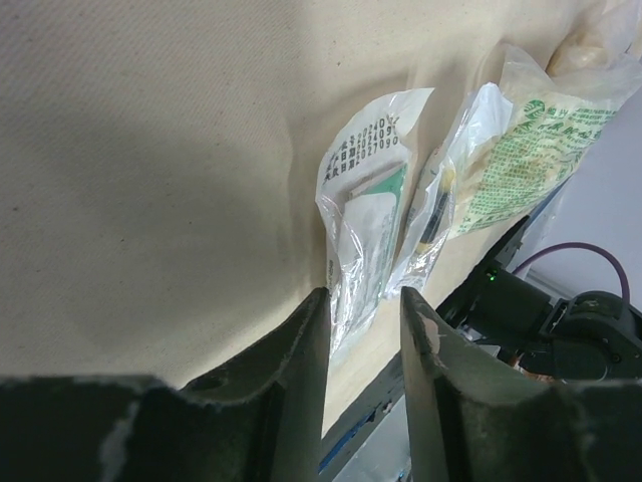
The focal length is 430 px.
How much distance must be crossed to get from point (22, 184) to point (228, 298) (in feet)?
0.20

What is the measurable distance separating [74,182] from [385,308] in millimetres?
178

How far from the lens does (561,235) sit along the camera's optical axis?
644 mm

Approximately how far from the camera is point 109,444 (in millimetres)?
33

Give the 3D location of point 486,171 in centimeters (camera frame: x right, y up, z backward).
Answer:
(8.2, 3.5, -20.8)

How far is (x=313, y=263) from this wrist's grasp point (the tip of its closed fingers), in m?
0.02

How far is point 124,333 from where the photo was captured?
0.339 feet

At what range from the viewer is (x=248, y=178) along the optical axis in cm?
10.7

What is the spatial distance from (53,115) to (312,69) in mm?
56

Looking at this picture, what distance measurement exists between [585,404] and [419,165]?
15.2 centimetres

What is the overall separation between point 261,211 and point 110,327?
44 millimetres

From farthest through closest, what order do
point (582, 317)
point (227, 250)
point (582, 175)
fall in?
point (582, 175), point (582, 317), point (227, 250)

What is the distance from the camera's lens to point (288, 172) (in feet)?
0.38

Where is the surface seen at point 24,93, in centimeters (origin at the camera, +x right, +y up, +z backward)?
(-4.2, 2.1, -6.6)

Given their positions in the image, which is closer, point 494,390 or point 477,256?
point 494,390

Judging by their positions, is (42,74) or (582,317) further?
(582,317)

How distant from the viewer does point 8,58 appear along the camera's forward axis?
0.06 metres

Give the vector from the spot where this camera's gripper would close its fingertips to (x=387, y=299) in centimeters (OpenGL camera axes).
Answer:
(1.9, -1.1, -6.9)

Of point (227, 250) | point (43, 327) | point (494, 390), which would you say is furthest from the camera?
point (227, 250)

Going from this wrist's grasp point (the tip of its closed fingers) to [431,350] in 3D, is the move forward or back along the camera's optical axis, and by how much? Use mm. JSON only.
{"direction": "back", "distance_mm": 61}

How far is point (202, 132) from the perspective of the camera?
9.1cm

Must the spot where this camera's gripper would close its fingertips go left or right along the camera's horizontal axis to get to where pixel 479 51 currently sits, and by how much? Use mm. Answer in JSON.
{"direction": "right", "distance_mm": 48}

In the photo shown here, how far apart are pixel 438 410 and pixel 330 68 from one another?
8.3 centimetres

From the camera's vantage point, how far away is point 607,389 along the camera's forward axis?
0.101 ft

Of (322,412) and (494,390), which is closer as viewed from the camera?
(494,390)

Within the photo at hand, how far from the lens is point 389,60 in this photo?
126 millimetres

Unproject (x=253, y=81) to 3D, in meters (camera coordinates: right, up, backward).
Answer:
(-0.014, 0.034, -0.094)
